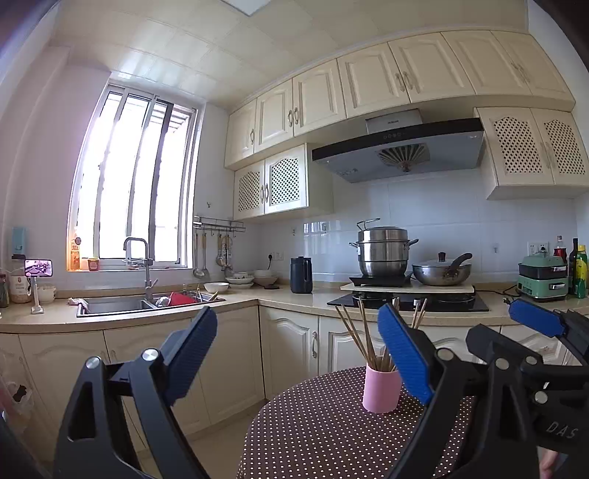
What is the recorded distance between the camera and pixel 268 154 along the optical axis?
5.005ft

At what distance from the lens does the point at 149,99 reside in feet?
3.957

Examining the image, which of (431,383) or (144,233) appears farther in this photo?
(144,233)

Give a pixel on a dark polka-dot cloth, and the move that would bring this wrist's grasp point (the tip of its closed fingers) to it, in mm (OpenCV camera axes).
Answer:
(320, 427), offset (46, 306, 193)

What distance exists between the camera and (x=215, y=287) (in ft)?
4.462

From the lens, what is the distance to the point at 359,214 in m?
1.477

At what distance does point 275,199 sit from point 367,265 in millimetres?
787

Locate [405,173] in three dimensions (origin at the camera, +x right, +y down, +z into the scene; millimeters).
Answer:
(685, -461, 1260)

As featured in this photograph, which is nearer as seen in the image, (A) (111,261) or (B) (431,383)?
(B) (431,383)

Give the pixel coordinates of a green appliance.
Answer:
(543,278)

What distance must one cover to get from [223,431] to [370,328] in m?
0.982

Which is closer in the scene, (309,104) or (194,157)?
(309,104)

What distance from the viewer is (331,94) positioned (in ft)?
3.648

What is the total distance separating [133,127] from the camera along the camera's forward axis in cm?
115.9

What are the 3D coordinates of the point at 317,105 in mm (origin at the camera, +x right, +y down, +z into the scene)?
(125, -854, 1177)

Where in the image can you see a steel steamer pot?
[383,252]

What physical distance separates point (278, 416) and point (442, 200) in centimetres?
133.1

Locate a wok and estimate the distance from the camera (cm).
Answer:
[442, 271], 80.2 cm

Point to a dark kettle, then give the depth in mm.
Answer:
[301, 275], 1373 mm

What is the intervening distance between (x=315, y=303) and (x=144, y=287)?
104.1cm

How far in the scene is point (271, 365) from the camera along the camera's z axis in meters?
1.185

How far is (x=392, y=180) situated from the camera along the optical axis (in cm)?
132.1

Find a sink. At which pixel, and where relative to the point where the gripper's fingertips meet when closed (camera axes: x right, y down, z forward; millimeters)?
[121, 304], offset (-989, 293, 838)
